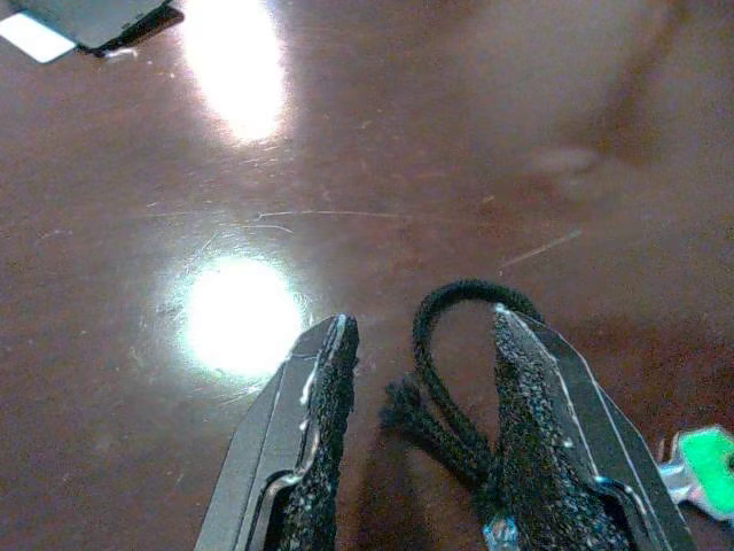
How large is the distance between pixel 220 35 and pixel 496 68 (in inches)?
5.36

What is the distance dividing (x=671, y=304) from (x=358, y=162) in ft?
0.388

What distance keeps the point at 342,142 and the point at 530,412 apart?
13.7cm

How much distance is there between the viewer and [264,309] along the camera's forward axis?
145mm

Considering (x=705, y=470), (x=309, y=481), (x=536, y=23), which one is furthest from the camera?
(x=536, y=23)

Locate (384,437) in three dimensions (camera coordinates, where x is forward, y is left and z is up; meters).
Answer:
(0.122, -0.004, -0.044)

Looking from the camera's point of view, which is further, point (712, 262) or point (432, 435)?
point (712, 262)

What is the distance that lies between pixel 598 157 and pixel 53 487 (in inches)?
8.13

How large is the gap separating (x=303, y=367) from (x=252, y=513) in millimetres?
28

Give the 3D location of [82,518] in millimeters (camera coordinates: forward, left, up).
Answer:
(112, 71, -60)

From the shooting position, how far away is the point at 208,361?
0.135 metres

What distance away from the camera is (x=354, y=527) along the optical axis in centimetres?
11.2

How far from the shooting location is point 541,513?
0.073 meters

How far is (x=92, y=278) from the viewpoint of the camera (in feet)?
0.495

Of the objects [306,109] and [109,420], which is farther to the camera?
[306,109]

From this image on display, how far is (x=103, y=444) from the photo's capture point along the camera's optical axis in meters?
0.121

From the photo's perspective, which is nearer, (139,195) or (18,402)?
(18,402)

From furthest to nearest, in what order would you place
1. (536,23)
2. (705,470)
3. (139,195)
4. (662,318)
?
(536,23) → (139,195) → (662,318) → (705,470)

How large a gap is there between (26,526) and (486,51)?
0.793ft

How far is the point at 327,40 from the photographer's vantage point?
0.226 meters

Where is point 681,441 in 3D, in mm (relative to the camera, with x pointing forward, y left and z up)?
(117, -80, -44)

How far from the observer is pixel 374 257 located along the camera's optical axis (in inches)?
6.15

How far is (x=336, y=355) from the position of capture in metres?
0.090
